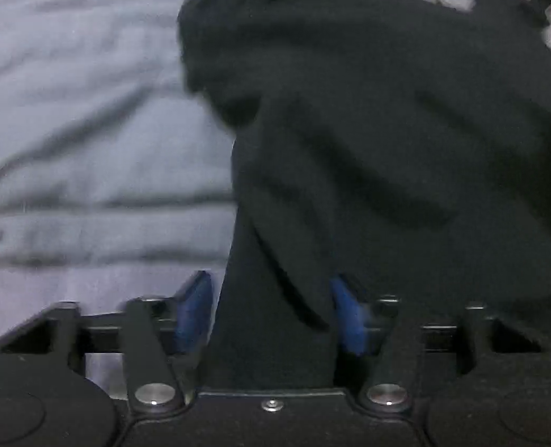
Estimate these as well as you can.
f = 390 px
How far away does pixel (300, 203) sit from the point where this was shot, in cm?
~17.2 cm
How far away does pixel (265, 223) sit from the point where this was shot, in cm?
~16.2 cm
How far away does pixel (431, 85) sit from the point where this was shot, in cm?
~24.6 cm
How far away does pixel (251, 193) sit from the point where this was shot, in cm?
~16.9 cm
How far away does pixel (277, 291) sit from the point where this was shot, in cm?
~15.2 cm
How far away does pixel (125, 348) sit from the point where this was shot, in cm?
~7.8 cm
